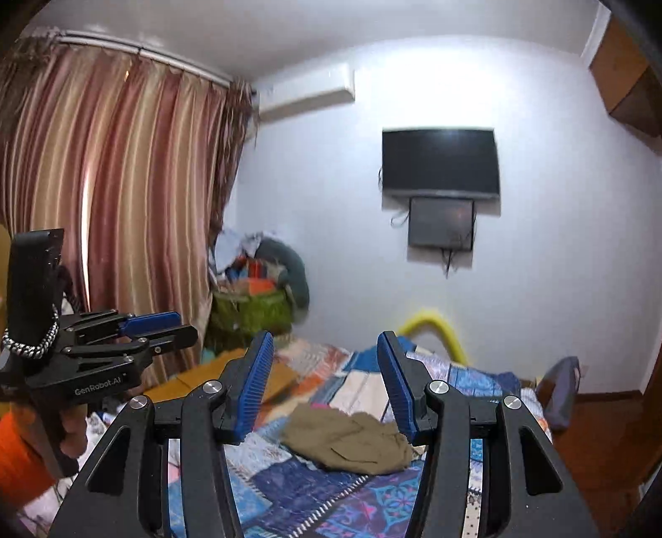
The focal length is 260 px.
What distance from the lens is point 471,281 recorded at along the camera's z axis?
4.605 feet

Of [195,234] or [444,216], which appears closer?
[444,216]

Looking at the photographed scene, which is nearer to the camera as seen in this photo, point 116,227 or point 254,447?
point 254,447

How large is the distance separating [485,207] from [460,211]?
0.18 metres

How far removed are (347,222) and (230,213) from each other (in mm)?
1134

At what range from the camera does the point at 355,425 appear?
1.854 ft

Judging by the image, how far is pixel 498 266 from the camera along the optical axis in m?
1.31

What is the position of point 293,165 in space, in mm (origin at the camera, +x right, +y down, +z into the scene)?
(-291, -821, 1916)

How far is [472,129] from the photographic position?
48.57 inches

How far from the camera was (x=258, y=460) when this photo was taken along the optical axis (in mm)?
440

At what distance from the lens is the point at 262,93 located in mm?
1857

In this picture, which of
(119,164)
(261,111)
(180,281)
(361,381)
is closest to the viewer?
(361,381)

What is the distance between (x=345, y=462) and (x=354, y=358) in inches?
19.86

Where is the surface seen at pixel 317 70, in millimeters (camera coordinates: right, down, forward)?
(-92, -1609, 1636)

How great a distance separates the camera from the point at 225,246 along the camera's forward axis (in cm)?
198.3

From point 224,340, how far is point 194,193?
1127mm

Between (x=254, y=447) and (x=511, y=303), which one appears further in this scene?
(x=511, y=303)

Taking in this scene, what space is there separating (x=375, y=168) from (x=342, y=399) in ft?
4.67

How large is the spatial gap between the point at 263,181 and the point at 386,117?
114.3cm

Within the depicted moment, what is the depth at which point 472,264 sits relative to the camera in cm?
139.4

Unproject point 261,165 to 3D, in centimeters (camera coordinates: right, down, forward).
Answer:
(-59.5, -90.1, 206.5)

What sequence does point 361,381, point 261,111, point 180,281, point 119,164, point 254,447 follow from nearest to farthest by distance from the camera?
1. point 254,447
2. point 361,381
3. point 119,164
4. point 180,281
5. point 261,111

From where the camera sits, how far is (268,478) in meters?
0.39
